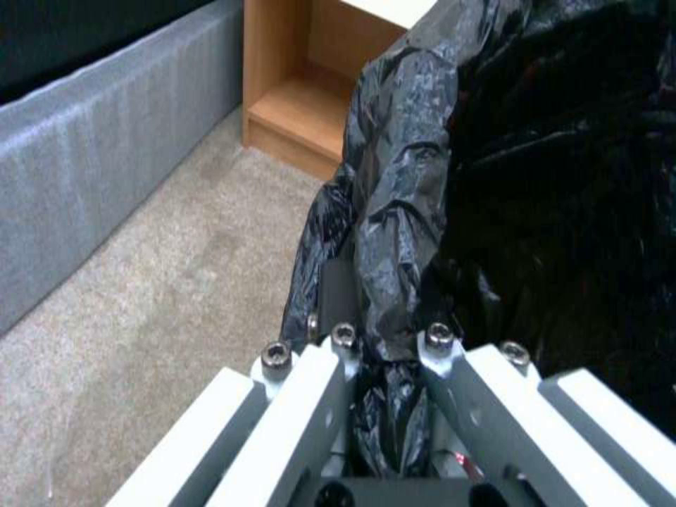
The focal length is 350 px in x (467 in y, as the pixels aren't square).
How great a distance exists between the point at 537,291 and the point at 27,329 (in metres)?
0.569

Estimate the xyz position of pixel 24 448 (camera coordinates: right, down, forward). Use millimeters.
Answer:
(-335, 158, 366)

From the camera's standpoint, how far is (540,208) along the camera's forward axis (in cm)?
20.0

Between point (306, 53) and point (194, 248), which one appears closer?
point (194, 248)

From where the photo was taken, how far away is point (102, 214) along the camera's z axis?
50.5 centimetres

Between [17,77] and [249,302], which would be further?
[249,302]

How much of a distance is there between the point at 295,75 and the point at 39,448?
70.8 cm

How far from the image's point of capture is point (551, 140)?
18.1 centimetres

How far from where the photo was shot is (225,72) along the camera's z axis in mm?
730

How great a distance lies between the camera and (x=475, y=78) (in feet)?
0.464

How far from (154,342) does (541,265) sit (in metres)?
0.456

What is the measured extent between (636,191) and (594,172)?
22 mm

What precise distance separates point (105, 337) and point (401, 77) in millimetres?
480

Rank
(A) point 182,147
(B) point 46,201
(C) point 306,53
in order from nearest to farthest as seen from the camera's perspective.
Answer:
1. (B) point 46,201
2. (A) point 182,147
3. (C) point 306,53

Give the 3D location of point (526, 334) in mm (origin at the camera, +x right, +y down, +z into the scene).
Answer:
(123, 40, 222)

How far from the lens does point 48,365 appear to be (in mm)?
417

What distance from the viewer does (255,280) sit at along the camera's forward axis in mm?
555

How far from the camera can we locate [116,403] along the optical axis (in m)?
0.409

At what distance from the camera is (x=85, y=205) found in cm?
47.2

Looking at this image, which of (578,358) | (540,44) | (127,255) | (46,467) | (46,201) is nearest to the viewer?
(540,44)

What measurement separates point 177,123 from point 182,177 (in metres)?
0.075

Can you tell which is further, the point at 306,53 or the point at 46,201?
the point at 306,53

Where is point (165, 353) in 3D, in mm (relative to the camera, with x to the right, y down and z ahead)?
(-230, 101, 457)
